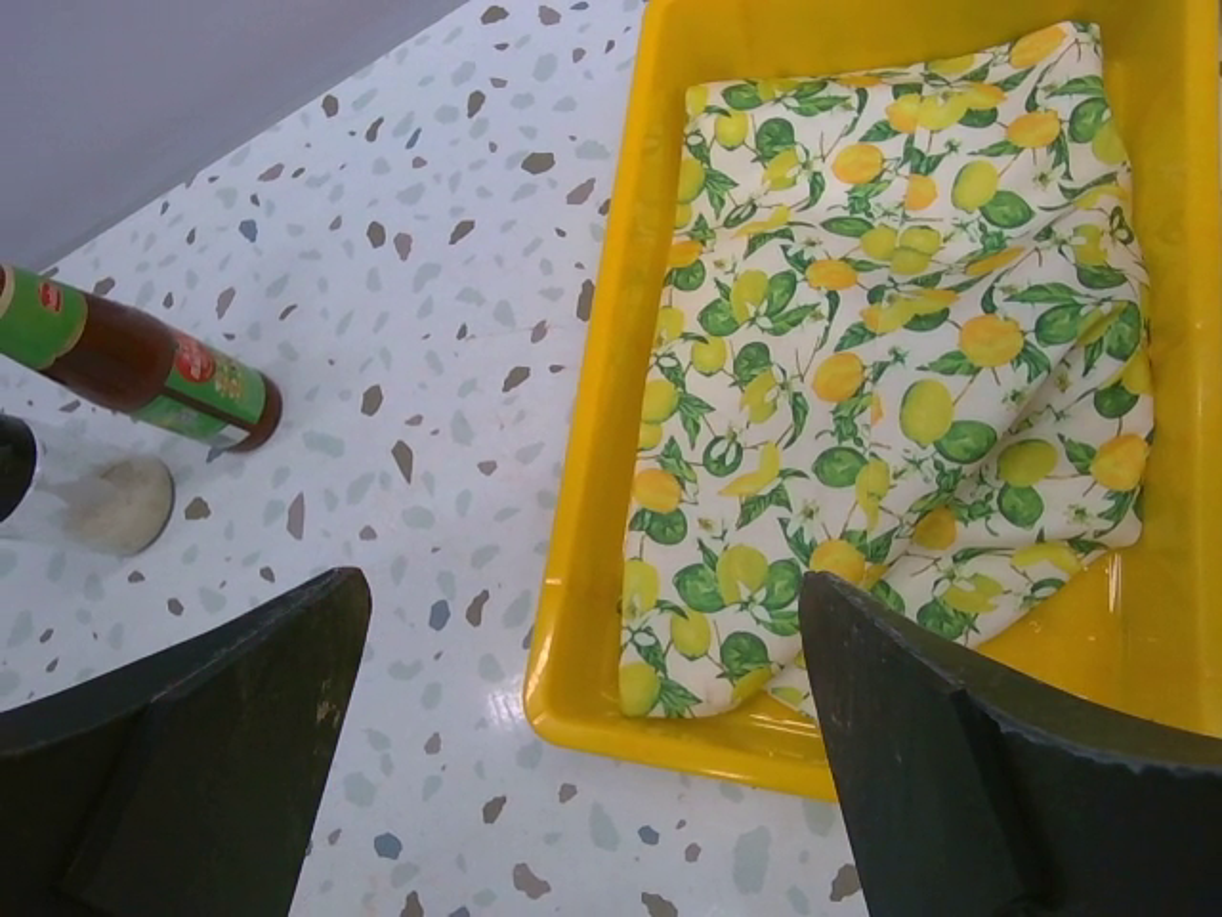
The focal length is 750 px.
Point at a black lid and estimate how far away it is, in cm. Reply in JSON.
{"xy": [20, 449], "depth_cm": 37.2}
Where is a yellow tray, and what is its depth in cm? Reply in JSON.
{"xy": [1127, 639], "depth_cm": 29.6}
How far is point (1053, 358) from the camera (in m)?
0.272
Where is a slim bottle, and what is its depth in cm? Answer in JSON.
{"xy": [107, 352], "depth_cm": 34.7}
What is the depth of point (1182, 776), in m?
0.050
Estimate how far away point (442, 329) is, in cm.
43.5
